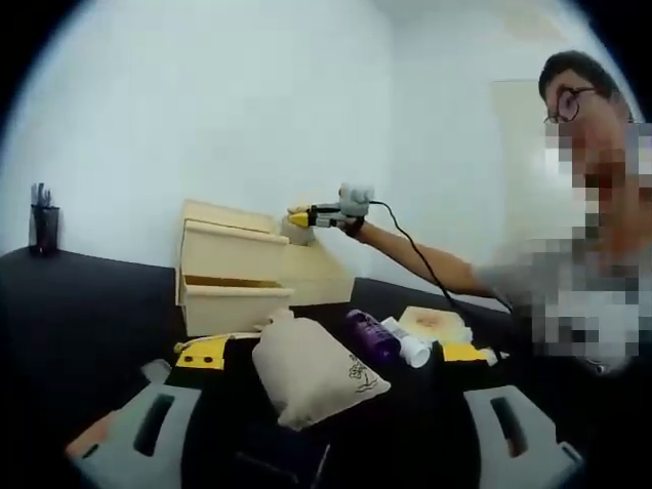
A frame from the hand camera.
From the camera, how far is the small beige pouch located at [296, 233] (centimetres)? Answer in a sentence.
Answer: It's roughly 53 cm from the lens.
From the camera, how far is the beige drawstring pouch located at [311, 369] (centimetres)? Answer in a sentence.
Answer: It's roughly 12 cm from the lens.
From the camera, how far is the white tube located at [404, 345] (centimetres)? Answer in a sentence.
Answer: It's roughly 22 cm from the lens.
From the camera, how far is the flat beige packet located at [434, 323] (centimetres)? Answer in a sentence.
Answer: It's roughly 31 cm from the lens.
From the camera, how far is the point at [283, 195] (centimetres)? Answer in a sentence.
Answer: It's roughly 59 cm from the lens.
